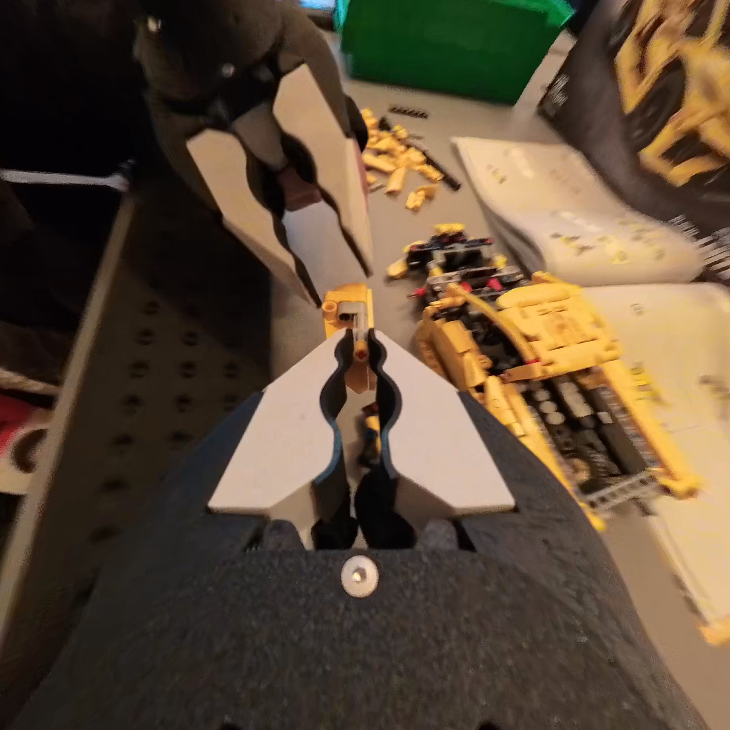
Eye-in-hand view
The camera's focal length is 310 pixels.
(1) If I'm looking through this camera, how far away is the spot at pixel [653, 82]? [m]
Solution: 0.354 m
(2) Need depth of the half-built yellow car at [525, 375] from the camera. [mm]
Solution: 179 mm
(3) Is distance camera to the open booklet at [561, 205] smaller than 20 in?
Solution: Yep
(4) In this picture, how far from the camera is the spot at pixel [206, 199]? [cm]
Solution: 15.4 cm
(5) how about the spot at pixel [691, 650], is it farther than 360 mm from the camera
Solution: Nope
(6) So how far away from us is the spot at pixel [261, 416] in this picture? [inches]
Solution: 3.4 in
